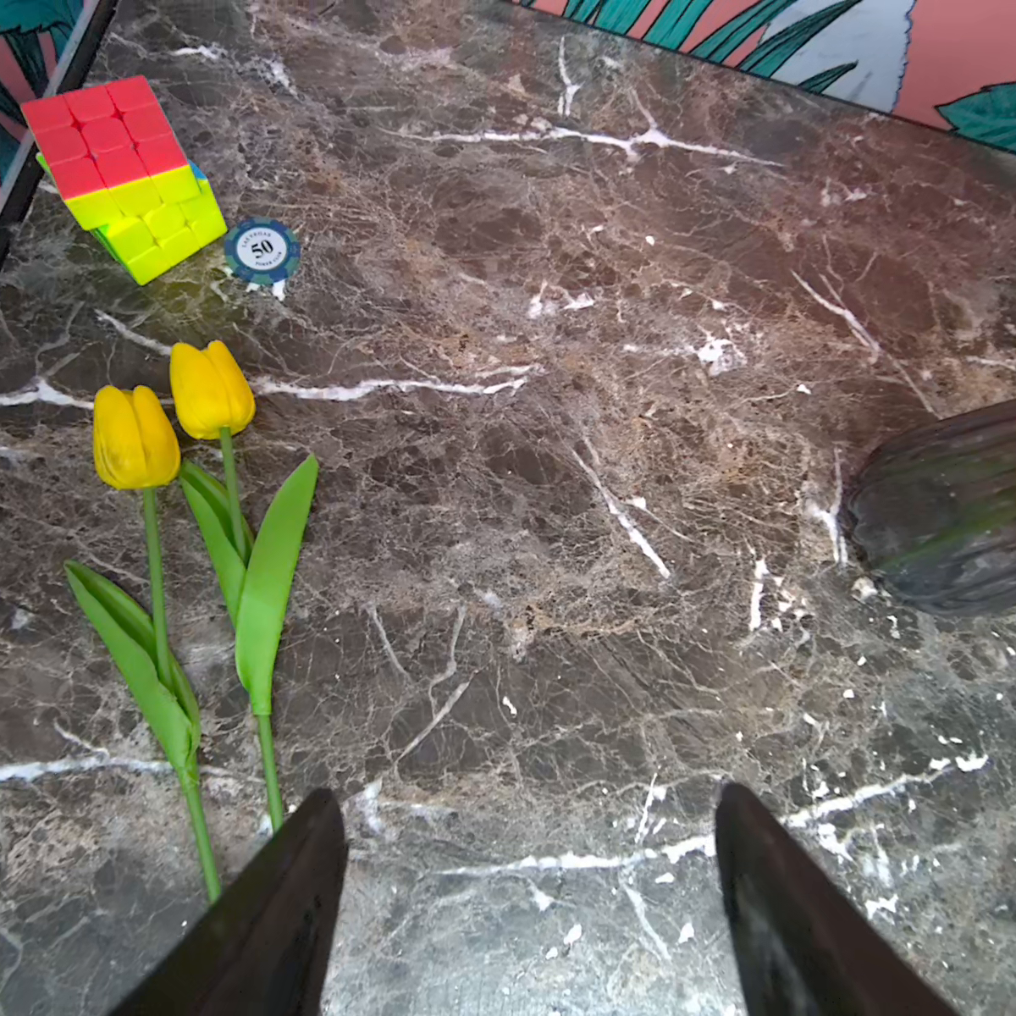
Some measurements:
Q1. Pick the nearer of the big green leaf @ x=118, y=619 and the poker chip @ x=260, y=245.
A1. The big green leaf

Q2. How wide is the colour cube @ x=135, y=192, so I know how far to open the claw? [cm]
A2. Approx. 6 centimeters

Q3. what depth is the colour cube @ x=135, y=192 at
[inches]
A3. Approx. 10 inches

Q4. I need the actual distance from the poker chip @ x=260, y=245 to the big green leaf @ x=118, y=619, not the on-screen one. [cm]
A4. Approx. 20 centimeters

